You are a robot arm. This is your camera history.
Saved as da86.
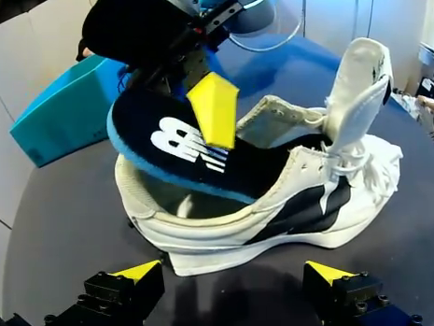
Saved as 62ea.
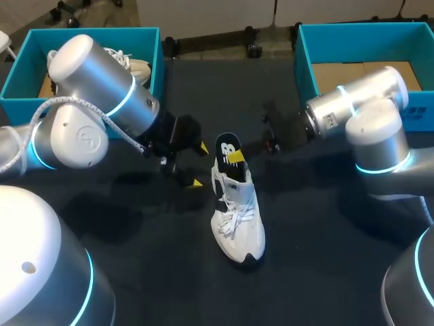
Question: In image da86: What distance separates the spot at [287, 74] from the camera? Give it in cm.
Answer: 42.8 cm

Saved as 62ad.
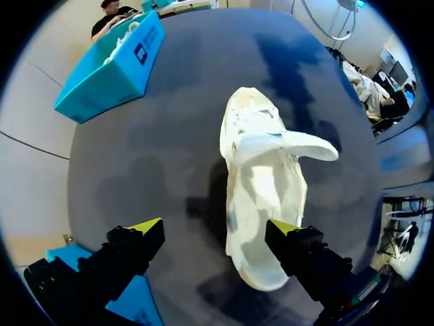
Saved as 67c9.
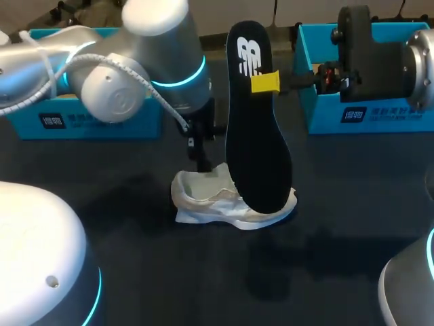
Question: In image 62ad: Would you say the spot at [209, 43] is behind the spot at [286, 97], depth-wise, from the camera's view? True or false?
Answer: true

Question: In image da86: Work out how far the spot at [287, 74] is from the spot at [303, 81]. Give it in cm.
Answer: 4.7 cm

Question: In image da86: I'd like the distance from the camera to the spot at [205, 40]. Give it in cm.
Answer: 13.1 cm

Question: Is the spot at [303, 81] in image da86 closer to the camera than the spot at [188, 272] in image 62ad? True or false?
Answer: false

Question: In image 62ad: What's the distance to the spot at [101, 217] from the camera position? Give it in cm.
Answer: 24.6 cm

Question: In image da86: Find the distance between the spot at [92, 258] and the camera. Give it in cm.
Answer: 18.9 cm

